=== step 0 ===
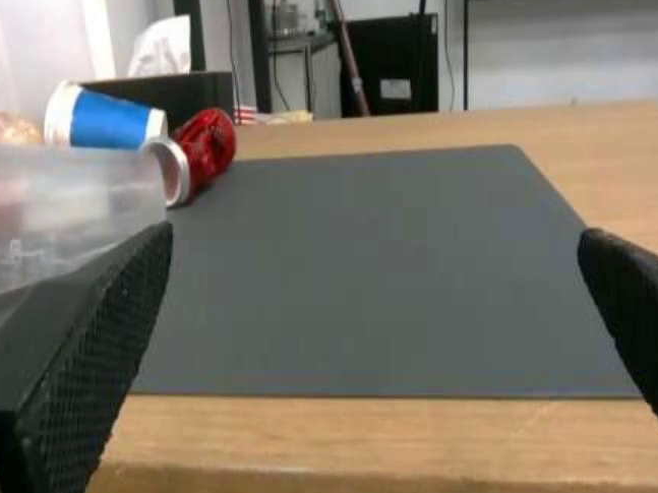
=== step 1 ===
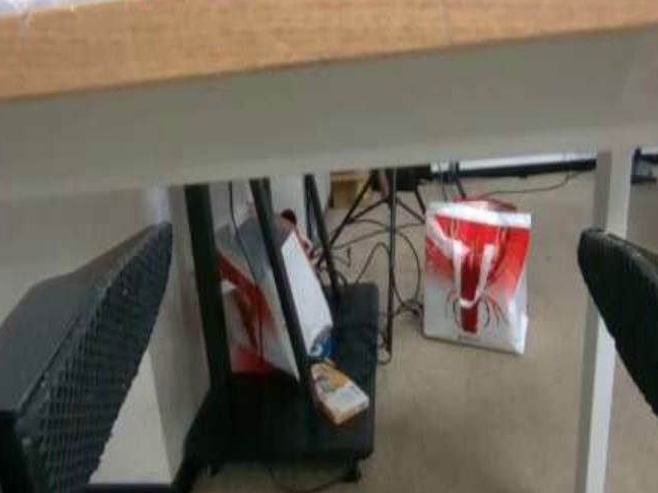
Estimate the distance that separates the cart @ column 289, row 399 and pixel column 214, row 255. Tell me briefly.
Just about 33.5 cm.

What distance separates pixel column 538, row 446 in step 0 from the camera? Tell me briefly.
Roughly 17.2 cm.

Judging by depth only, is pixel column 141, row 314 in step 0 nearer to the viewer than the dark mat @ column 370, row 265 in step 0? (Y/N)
Y.

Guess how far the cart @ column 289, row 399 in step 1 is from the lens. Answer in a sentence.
It's 120.2 cm away.

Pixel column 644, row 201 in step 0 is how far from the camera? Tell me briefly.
About 35.7 cm from the camera.

